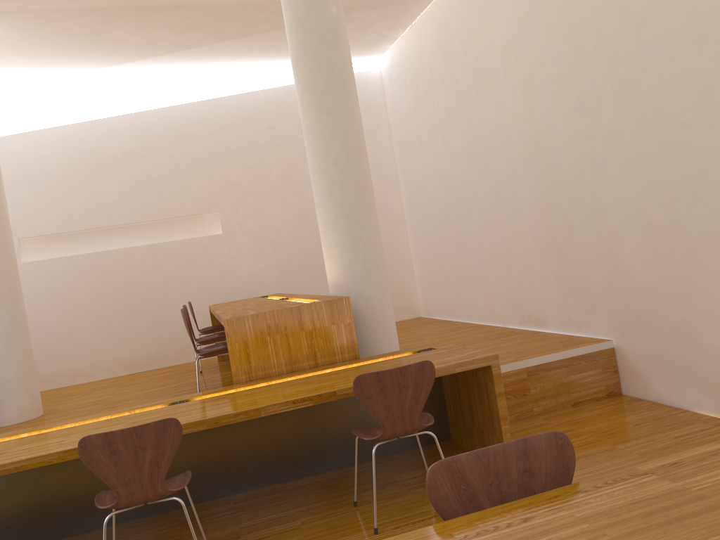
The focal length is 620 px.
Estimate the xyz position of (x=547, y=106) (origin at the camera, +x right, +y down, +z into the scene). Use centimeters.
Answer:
(136, -119, 453)

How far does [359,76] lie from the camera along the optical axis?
7.66 metres

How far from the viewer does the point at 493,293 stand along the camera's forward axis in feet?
19.1

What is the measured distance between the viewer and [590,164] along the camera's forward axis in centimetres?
417

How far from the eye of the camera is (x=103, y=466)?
242 cm

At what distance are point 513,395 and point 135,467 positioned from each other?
2.45 metres

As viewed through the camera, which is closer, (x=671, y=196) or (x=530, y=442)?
(x=530, y=442)

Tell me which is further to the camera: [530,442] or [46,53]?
[46,53]

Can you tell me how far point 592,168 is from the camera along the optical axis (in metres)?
4.16

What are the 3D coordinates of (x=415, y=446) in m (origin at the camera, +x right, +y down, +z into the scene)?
(0.34, 1.08, 3.80)

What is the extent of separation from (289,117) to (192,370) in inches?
125

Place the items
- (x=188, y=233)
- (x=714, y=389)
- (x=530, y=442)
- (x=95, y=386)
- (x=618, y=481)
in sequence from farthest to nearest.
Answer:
1. (x=188, y=233)
2. (x=95, y=386)
3. (x=714, y=389)
4. (x=530, y=442)
5. (x=618, y=481)

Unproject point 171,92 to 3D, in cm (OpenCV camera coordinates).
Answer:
(-217, -205, 719)

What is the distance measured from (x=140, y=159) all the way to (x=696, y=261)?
5691 millimetres

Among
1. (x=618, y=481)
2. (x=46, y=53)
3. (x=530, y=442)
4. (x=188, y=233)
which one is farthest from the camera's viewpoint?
(x=188, y=233)

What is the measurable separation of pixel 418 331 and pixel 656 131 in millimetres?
3360

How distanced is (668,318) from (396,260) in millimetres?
4251

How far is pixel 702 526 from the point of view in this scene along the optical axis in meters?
1.14

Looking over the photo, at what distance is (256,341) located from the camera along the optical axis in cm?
363

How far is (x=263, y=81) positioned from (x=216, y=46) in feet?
3.80

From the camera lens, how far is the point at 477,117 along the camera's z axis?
5570 millimetres

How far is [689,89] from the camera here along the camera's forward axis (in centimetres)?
330
